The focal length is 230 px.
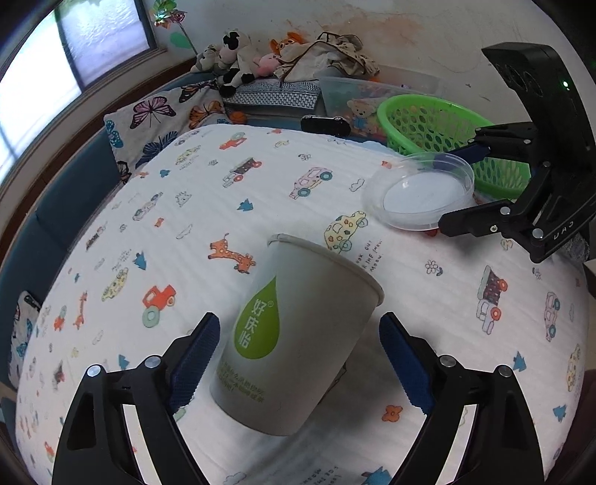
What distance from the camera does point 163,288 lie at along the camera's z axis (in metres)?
0.182

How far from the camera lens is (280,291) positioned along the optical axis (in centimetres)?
9.1

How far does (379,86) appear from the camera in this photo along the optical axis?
0.526 m

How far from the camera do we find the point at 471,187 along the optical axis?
13.4 centimetres

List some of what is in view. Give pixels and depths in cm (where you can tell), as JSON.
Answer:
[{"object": "dish", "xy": [417, 194], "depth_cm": 17.8}, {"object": "white paper cup", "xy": [298, 336], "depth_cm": 8.4}, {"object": "printed tablecloth", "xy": [186, 209], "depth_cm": 23.5}, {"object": "clear storage box", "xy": [373, 93]}]

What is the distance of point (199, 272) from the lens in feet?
0.607

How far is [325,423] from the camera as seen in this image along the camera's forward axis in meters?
0.112

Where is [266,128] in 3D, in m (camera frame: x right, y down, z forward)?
(-0.047, -0.189, 0.307)

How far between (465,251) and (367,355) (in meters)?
0.120

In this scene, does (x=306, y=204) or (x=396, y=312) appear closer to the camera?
(x=396, y=312)

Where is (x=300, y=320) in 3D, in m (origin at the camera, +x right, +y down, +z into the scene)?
(0.001, 0.025, 0.085)

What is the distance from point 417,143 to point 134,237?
51.1 centimetres

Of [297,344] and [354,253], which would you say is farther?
[354,253]

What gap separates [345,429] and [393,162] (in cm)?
24.2

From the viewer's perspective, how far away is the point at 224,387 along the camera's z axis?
0.086 m

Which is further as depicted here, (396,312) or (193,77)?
(193,77)

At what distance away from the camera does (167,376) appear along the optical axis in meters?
0.065

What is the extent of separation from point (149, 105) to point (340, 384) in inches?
44.66
